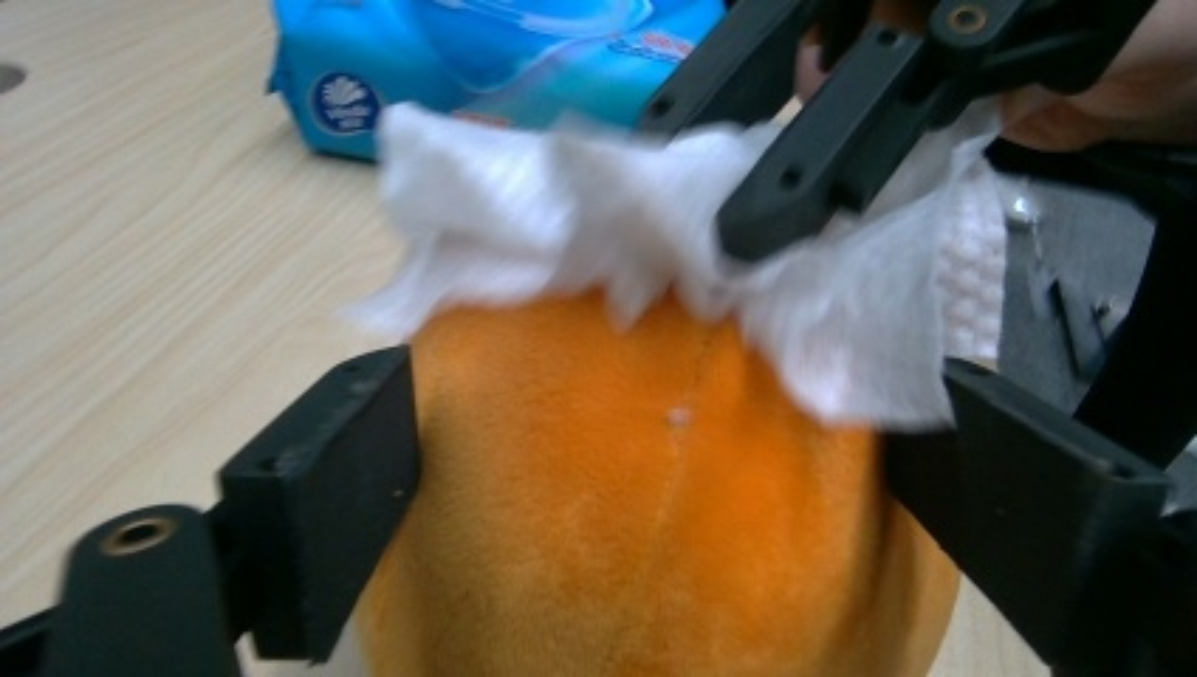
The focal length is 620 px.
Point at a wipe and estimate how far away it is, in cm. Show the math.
Pixel: (537, 215)
Edges: (402, 267), (1003, 267)
Apparent size = 1003 - 402 = 601 px
True size ~ 9.5 cm
Distance = focal length * true size / apparent size = 620 * 9.5 / 601 = 9.8 cm
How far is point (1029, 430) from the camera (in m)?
0.064
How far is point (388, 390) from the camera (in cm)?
7.8
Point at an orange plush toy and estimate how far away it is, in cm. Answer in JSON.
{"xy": [659, 528], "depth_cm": 8.5}
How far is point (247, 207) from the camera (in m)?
0.268
